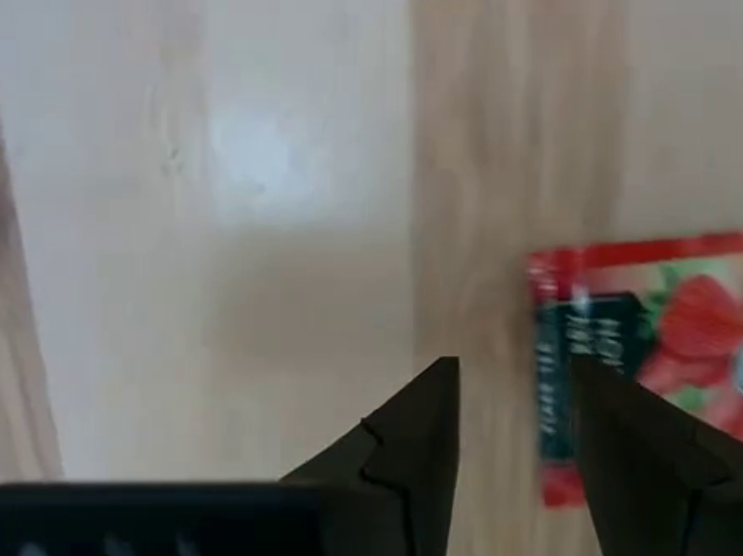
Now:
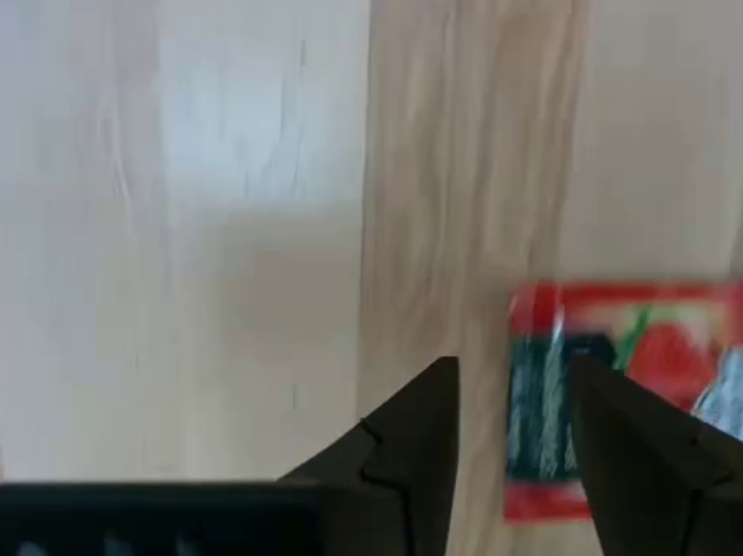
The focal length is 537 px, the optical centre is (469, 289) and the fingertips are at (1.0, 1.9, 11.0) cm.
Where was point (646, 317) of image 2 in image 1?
[676, 274]
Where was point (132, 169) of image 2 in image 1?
[179, 159]
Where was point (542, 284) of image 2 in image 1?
[560, 249]
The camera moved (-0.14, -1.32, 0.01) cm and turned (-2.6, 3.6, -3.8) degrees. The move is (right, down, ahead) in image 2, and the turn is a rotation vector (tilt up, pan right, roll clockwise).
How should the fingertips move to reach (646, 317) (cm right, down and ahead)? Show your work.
Same point in image 1: (676, 274)
Lens distortion: small
Without the rotation = (676, 274) rotated by (2.6, -3.6, 3.8) degrees = (640, 263)
Parallax in y = 263 - 317 = -54 px
Pixels from centre = 263 - 289 = -26 px
Depth = (focal length * move down - pixels from centre * move ahead) / parallax = (537 * (-1.32) - (-26) * 0.01) / (-54) = (-708.84 - (-0.26)) / (-54) = -708.58 / (-54) = 13.1 cm
Right of the camera = (x - centre x) * depth / focal length = (646 - 469) * 13.1 / 537 = 4.3 cm
Down from the camera = (y - centre y) * depth / focal length = (317 - 289) * 13.1 / 537 = 0.7 cm
Offset = (right, down, depth) - fingertips = (4.3, 0.7, 13.1) - (1.0, 1.9, 11.0) = (3.3, -1.2, 2.1) cm
Between the fingers? no
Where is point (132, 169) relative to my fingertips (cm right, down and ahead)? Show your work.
Same point in image 1: (179, 159)
Lens distortion: small
Without the rotation = (179, 159) rotated by (2.6, -3.6, 3.8) degrees = (140, 106)
Parallax in y = 106 - 169 = -63 px
Pixels from centre = 106 - 289 = -183 px
Depth = (focal length * move down - pixels from centre * move ahead) / parallax = (537 * (-1.32) - (-183) * 0.01) / (-63) = (-708.84 - (-1.83)) / (-63) = -707.01 / (-63) = 11.2 cm
Right of the camera = (x - centre x) * depth / focal length = (132 - 469) * 11.2 / 537 = -7.0 cm
Down from the camera = (y - centre y) * depth / focal length = (169 - 289) * 11.2 / 537 = -2.5 cm
Offset = (right, down, depth) - fingertips = (-7.0, -2.5, 11.2) - (1.0, 1.9, 11.0) = (-8.0, -4.4, 0.2) cm
Between the fingers? no
